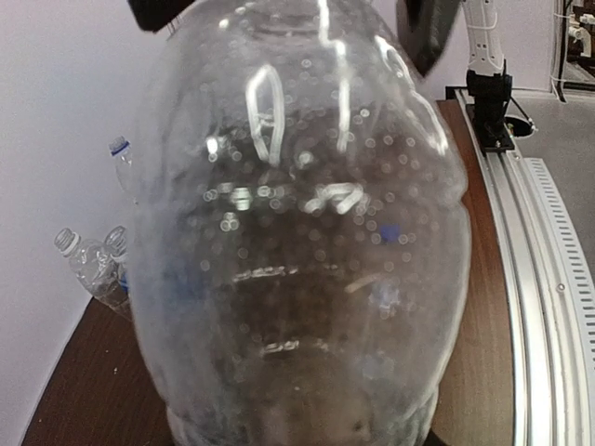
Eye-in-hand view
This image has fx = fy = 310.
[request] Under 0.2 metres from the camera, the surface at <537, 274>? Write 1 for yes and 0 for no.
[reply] 0
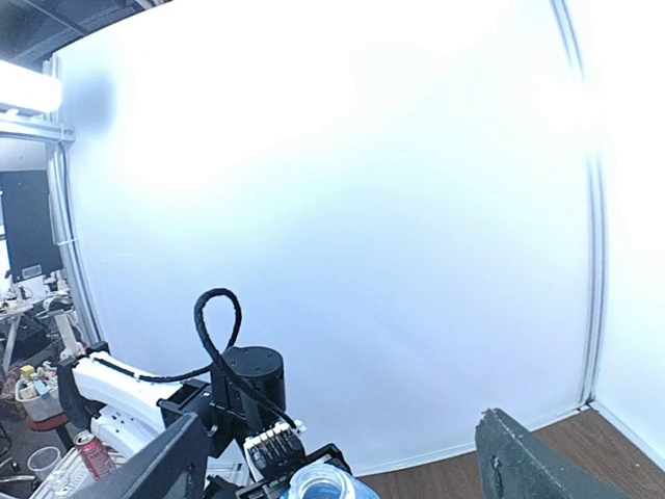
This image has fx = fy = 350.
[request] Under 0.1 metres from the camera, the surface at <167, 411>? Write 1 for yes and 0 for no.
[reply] 0
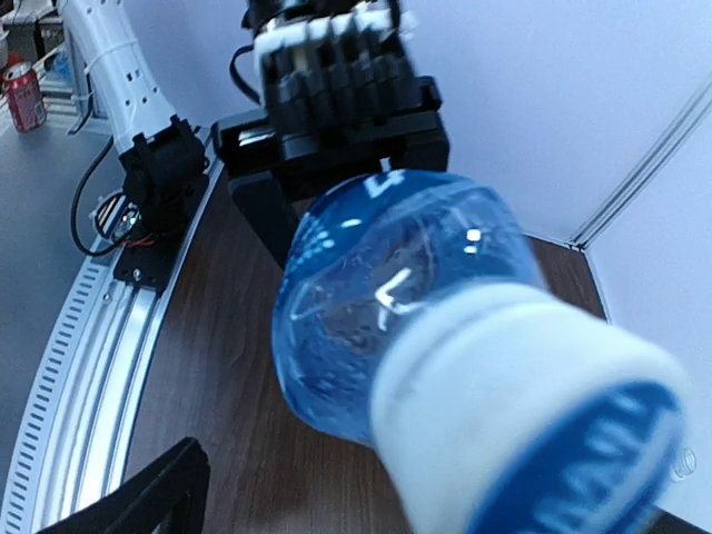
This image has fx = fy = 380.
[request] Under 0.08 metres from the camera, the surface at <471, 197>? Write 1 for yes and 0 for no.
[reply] 1
